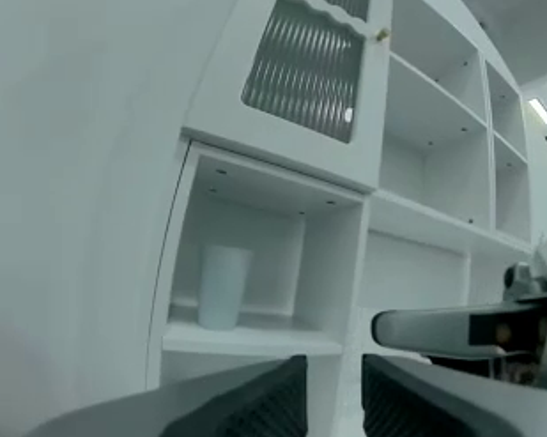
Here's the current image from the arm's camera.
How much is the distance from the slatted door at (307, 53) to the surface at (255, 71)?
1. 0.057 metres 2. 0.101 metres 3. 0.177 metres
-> 2
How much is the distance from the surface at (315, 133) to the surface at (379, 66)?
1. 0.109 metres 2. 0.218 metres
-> 2
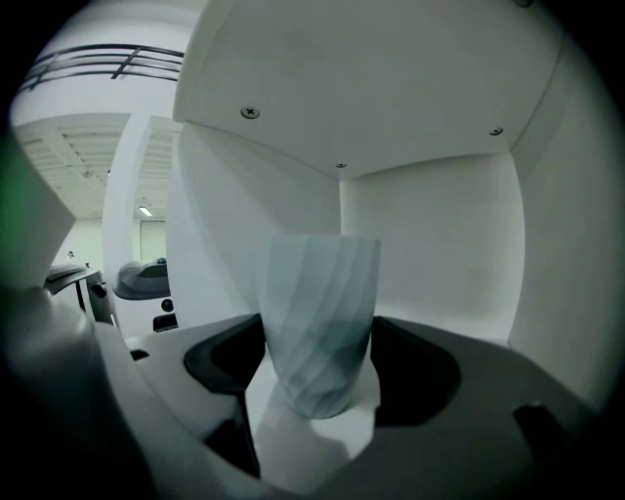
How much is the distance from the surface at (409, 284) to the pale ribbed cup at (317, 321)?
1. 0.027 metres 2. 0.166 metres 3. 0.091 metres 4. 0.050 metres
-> 2
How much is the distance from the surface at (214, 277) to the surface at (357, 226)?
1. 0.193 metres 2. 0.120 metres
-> 1
